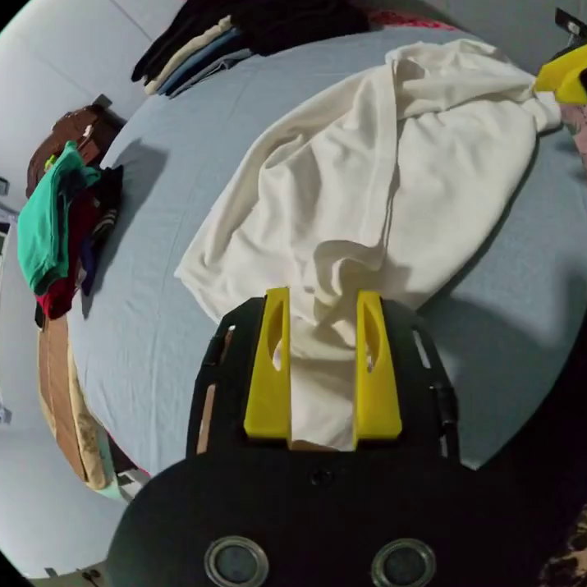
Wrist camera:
(1) What is the depth value of pixel (171, 190) (inches)?
Solution: Estimated at 15.4 in.
(2) how far away is pixel (181, 251) from the camera in this shot
In inches, please.
Solution: 13.5 in from the camera.
(3) Which sits further from the lens, pixel (173, 394) or pixel (490, 286)?
Solution: Pixel (173, 394).
